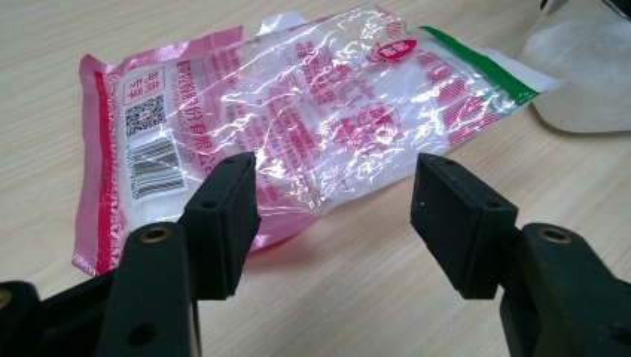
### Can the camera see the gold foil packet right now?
No

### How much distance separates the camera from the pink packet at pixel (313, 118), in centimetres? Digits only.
16.6

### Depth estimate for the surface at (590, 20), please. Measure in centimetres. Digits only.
16.2

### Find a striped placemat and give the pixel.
Not in this picture

